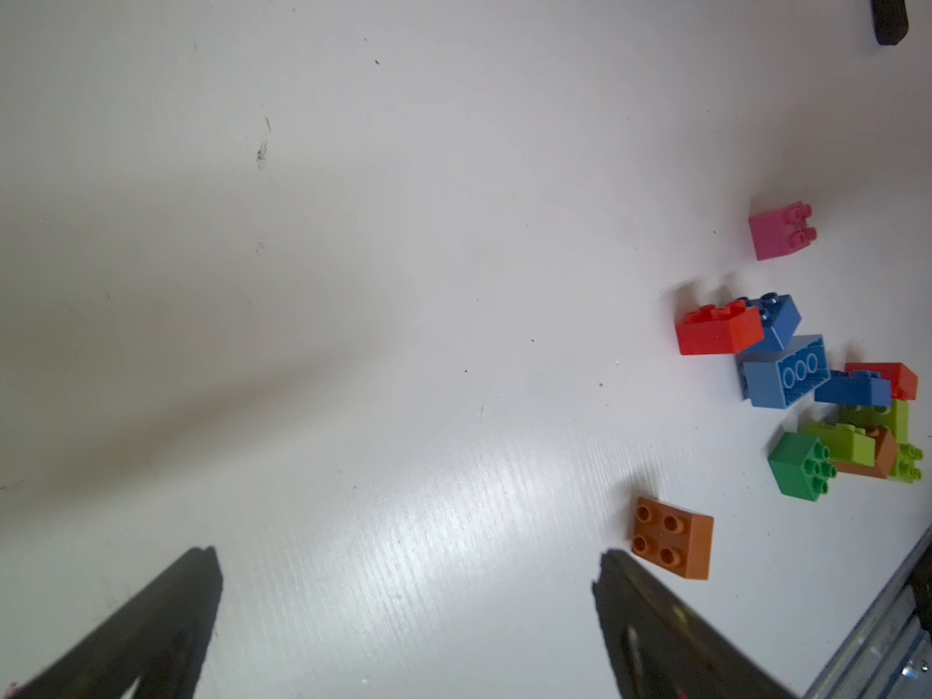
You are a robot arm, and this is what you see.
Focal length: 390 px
Q: Hey, how wide's the small red lego brick located at (714, 331)?
[1] 56 millimetres
[2] 27 millimetres
A: [2] 27 millimetres
